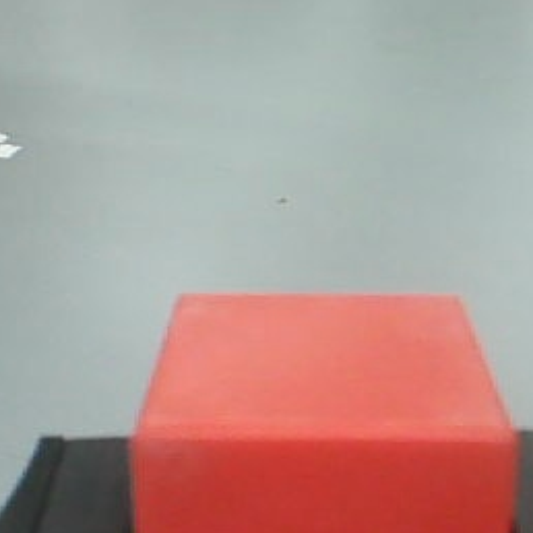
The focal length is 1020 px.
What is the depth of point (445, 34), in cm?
312.5
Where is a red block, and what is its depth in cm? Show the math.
Location: (325, 441)
Opposite edges: (135, 518), (511, 518)
Size in pixels = 511 - 135 = 376 px
Actual size ≈ 3.2 cm
Distance = focal length × actual size / size in pixels = 1020 × 3.2 / 376 = 8.7 cm
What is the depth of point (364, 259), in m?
2.001
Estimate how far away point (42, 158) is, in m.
2.330
